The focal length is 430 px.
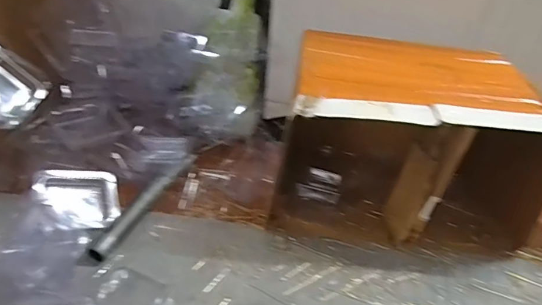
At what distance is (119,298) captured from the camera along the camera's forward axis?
1.591 feet

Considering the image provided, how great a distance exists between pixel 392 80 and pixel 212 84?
0.316 m

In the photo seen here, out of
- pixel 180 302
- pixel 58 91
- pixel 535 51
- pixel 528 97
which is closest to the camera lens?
pixel 180 302

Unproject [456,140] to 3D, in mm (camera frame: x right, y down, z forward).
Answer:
(214, -14, 492)

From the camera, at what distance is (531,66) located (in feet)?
2.810

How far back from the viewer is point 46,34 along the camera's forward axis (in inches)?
26.16

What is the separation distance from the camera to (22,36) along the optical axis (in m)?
0.697

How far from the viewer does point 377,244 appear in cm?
58.7

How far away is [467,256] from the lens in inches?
22.83

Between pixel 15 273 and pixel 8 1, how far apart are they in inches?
15.70

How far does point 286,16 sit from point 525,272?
536mm

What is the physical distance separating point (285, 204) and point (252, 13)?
1.130 feet

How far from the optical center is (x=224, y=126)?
2.430 feet

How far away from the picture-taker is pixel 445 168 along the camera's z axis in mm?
514

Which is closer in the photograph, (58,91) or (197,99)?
(58,91)

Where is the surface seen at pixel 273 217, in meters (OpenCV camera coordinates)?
(0.004, 0.091, 0.604)

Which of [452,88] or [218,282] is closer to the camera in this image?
[218,282]

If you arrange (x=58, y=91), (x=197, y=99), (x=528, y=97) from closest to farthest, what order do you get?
(x=528, y=97) < (x=58, y=91) < (x=197, y=99)

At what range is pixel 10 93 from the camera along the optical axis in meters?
0.644

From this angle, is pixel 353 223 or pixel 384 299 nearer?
pixel 384 299

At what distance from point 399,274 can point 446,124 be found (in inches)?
7.91

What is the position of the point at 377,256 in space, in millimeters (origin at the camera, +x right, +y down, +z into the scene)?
(142, 139, 570)

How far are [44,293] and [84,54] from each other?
353 mm
